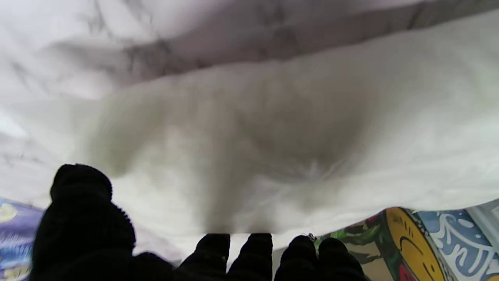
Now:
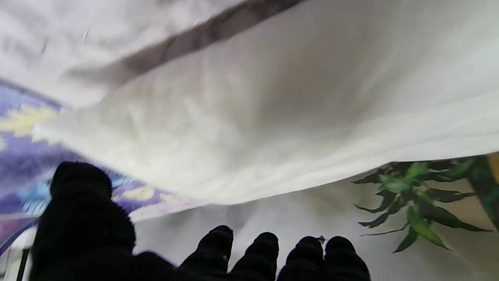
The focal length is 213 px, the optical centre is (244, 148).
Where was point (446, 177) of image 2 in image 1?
[360, 241]
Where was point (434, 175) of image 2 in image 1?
[351, 239]
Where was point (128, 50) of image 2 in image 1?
[59, 163]
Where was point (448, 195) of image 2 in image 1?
[363, 257]
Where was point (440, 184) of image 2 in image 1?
[355, 247]
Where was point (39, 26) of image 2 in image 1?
out of view
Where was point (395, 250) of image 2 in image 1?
out of view
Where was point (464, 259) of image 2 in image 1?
out of view
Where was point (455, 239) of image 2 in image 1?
out of view
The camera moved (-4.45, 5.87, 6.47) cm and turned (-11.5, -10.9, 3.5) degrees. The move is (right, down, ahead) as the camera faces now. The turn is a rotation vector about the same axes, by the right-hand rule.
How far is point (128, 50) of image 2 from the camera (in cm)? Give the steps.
Match in image 1: (59, 163)
Lens distortion: small
With the camera's turn undone = (59, 163) rotated by (11.5, 10.9, -3.5) degrees = (120, 130)
Parallax in y = 130 - 50 = 80 px
Pixels from centre = 130 - 148 = -18 px
Depth = (focal length × move down - pixels from centre × move ahead) / parallax = (213 × 5.87 - (-18) × 6.47) / 80 = (1250.31 - (-116.46)) / 80 = 1366.77 / 80 = 17.1 cm
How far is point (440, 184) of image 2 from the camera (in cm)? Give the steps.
Match in image 1: (355, 247)
Lens distortion: small
With the camera's turn undone = (355, 247) rotated by (11.5, 10.9, -3.5) degrees = (407, 199)
Parallax in x = 407 - 440 = -33 px
Pixels from centre = 407 - 244 = 163 px
Depth = (focal length × move right - pixels from centre × move ahead) / parallax = (213 × (-4.45) - 163 × 6.47) / (-33) = (-947.85 - 1054.61) / (-33) = -2002.46 / (-33) = 60.7 cm
